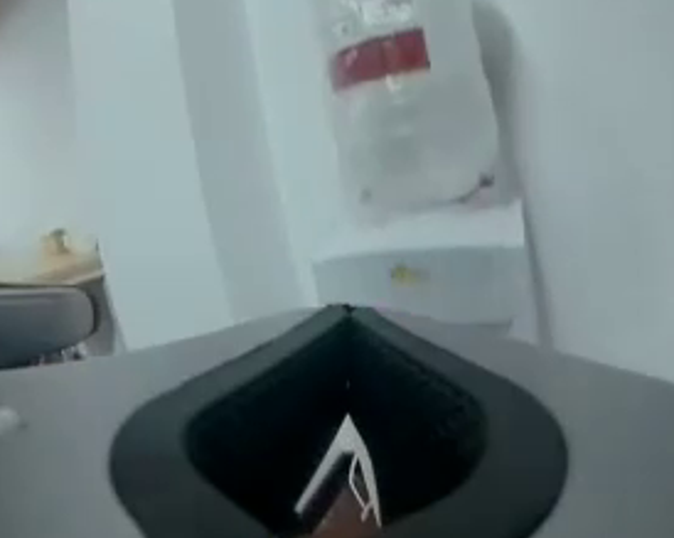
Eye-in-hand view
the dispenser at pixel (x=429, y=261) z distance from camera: 18.1 in
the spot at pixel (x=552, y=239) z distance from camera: 26.2 in
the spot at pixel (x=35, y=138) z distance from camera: 61.3 in
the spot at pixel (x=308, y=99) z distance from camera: 30.7 in
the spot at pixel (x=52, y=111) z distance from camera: 54.7 in
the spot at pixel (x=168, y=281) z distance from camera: 34.9 in
